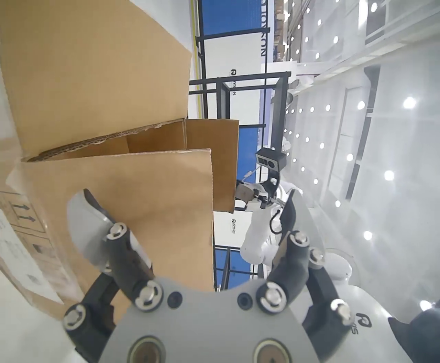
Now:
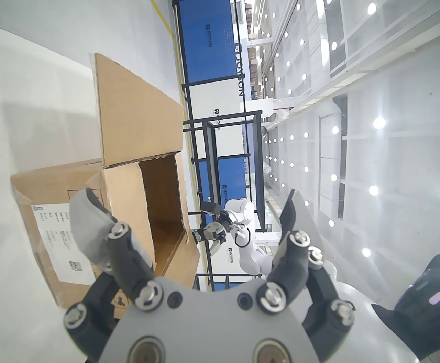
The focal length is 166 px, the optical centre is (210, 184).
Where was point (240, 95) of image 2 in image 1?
[262, 54]
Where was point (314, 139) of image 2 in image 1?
[336, 113]
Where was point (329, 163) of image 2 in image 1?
[348, 141]
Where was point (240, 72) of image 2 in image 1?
[265, 26]
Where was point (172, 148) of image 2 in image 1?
[174, 115]
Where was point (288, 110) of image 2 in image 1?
[313, 77]
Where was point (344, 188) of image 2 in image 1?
[358, 170]
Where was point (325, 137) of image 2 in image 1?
[348, 112]
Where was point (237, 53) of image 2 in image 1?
[263, 5]
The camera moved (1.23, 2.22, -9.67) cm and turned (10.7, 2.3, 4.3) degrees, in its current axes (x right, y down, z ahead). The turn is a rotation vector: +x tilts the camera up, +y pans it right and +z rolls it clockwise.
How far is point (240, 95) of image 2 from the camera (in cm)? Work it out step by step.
Same point in image 1: (262, 54)
Lens distortion: too large to triangulate
Estimated depth ≈ 297.8 cm
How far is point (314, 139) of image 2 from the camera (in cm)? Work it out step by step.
Same point in image 1: (336, 113)
Lens distortion: too large to triangulate
Estimated depth ≈ 547.7 cm
